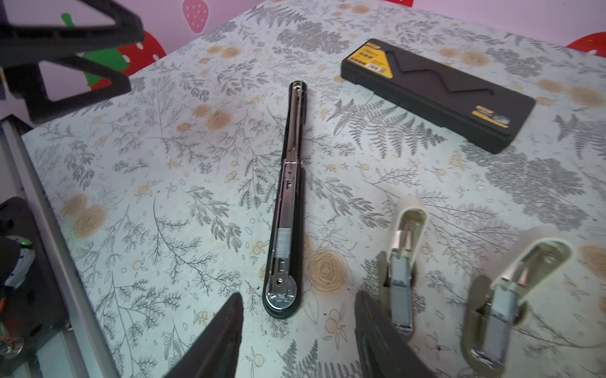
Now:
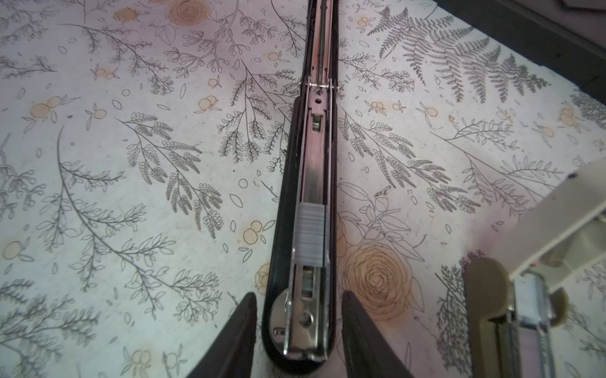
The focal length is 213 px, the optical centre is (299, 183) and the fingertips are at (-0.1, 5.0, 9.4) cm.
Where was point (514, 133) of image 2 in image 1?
[418, 175]
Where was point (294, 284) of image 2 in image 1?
[274, 267]
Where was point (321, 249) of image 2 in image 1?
[287, 250]
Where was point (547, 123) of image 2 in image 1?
[441, 166]
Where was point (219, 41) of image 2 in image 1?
[237, 137]
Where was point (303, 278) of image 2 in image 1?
[279, 264]
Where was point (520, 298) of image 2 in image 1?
[395, 270]
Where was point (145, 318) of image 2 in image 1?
[203, 296]
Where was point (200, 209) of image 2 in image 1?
[229, 237]
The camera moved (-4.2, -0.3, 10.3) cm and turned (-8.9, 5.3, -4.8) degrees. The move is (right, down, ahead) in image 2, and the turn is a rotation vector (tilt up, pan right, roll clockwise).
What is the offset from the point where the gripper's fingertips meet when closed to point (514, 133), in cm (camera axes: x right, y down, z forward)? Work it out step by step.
In image 1: (418, 175)
Lens distortion: small
With the camera's turn undone = (418, 175) rotated by (8.9, -5.3, 4.8) degrees = (396, 152)
Parallax in x = 396 - 514 = -118 px
Pixels from centre = 396 - 299 = 97 px
Depth = (focal length * move right - pixels from centre * move ahead) / parallax = (213 * (-4.2) - 97 * 10.3) / (-118) = (-894.6 - 999.1) / (-118) = -1893.7 / (-118) = 16.0 cm
Right of the camera ~ 16.2 cm
Down from the camera ~ -3.6 cm
From the fingertips = (right, down, depth) - fingertips = (16.2, -3.6, 16.0) - (-0.1, 5.0, 9.4) = (16.3, -8.6, 6.6) cm
If I closed now, would that point be between the fingertips? no
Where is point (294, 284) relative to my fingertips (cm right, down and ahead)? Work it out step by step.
In image 1: (274, 267)
Lens distortion: small, but non-square pixels can throw off triangulation
Depth by eye ~ 8.6 cm
Right of the camera ~ -0.2 cm
Down from the camera ~ 3.8 cm
From the fingertips = (right, down, depth) - fingertips = (-0.2, 3.8, 8.6) - (-0.1, 5.0, 9.4) = (-0.1, -1.2, -0.8) cm
If I closed now, would that point be between the fingertips? maybe
